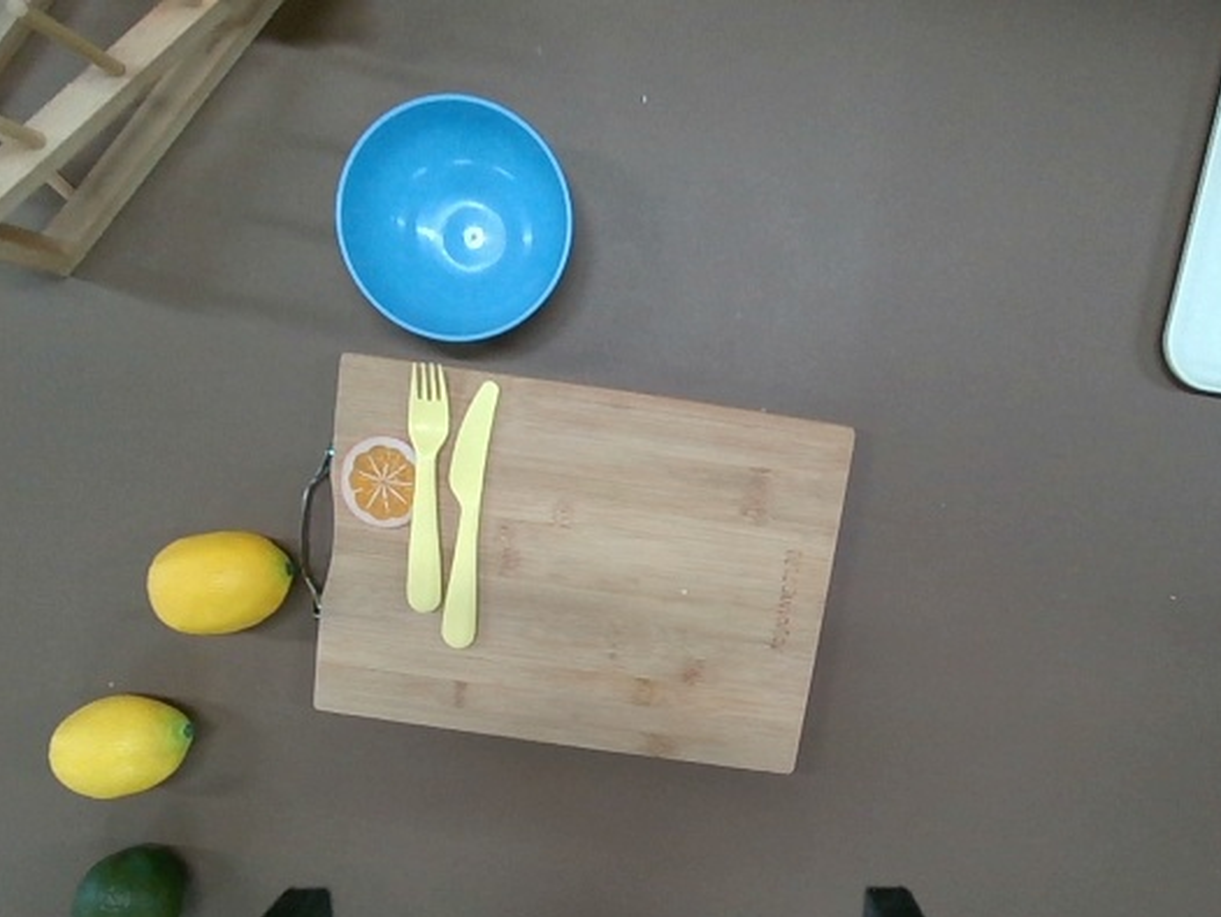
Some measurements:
Would the horizontal pixel coordinate of the centre be smaller than that of the orange at (x=379, y=463)?
no

Would a gripper starting at the right edge of the image have more or less risk of hitting the orange at (x=379, y=463) than one at the left edge?
less

